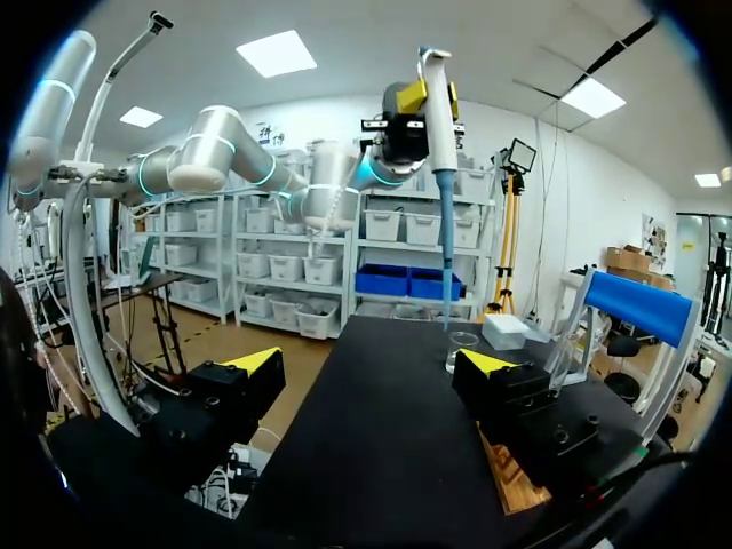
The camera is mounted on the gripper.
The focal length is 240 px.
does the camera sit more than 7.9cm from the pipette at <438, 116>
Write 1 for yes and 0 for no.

1

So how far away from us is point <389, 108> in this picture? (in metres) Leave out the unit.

0.273

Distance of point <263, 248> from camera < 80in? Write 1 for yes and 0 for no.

0

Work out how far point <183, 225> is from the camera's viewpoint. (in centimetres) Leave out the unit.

224.2

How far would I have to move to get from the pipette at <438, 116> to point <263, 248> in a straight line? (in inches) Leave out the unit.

104.4

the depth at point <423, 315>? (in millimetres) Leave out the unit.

2195

